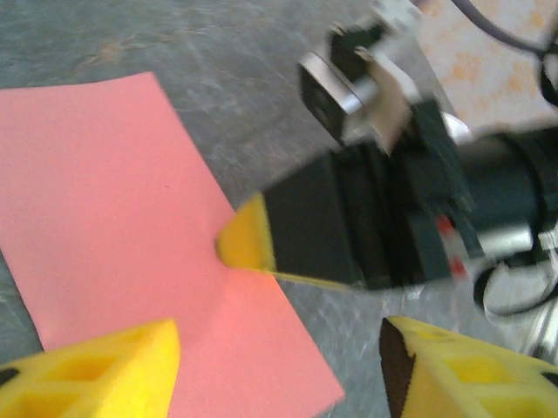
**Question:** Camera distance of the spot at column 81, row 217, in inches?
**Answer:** 6.3 inches.

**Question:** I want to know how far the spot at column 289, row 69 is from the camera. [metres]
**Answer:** 0.315 metres.

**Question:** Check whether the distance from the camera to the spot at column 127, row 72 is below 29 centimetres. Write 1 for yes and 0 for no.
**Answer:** 1

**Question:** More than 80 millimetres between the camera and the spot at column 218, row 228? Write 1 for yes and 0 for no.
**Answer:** 1

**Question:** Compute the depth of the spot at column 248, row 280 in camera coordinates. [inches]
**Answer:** 8.0 inches.

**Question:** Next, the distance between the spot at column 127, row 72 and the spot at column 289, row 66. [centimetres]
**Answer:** 15.9 centimetres.

